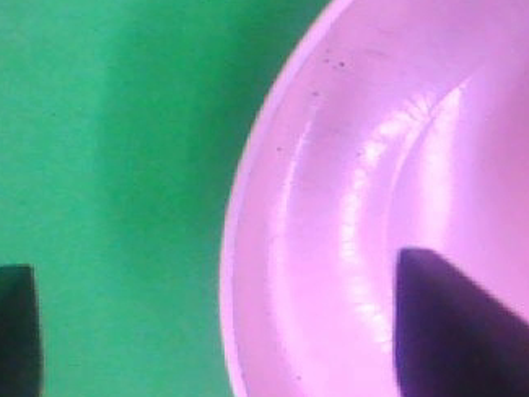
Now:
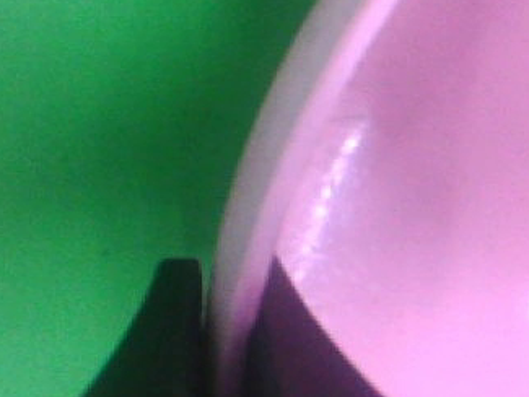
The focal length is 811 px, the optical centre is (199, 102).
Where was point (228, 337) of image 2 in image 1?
on the gripper
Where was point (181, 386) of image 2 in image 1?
on the gripper
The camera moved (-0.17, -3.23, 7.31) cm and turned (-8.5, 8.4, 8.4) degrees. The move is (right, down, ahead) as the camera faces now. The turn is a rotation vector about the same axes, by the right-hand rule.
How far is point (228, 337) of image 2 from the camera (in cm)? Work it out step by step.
In image 1: it moves with the camera, so can't triangulate
Depth by eye ~ 10.0 cm
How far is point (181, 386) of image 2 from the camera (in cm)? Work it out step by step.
In image 1: it moves with the camera, so can't triangulate
Depth by eye ~ 8.2 cm
